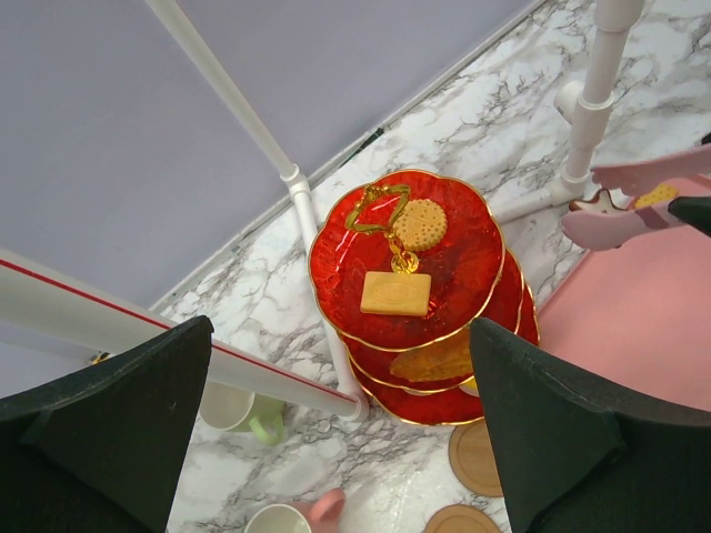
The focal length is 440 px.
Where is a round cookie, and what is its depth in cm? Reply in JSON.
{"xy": [420, 227], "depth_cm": 37.3}
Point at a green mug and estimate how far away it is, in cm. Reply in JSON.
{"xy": [228, 408], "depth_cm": 55.1}
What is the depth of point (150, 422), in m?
0.106
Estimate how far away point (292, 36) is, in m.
0.554
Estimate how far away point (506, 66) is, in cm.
70.3
